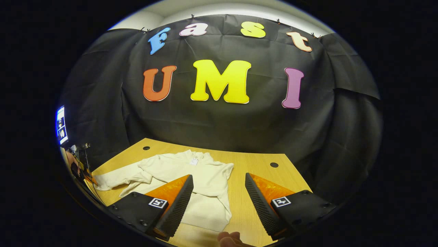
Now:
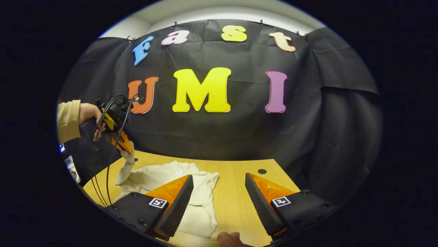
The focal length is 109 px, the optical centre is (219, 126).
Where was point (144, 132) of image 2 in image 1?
[158, 120]
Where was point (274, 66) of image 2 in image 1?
[292, 63]
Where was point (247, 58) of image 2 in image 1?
[266, 53]
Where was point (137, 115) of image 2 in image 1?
[152, 102]
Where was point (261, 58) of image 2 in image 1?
[280, 54]
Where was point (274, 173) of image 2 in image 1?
[285, 168]
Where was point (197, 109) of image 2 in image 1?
[216, 98]
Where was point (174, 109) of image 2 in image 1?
[192, 98]
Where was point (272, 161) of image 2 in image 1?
[283, 156]
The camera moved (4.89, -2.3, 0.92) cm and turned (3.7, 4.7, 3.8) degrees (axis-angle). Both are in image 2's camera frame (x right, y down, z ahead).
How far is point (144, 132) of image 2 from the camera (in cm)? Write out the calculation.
Same point in image 1: (158, 120)
Lens distortion: too large to triangulate
Depth by eye ≈ 68.7 cm
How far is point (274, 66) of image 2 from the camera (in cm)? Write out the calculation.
Same point in image 1: (292, 63)
Lens distortion: too large to triangulate
Depth by eye ≈ 56.2 cm
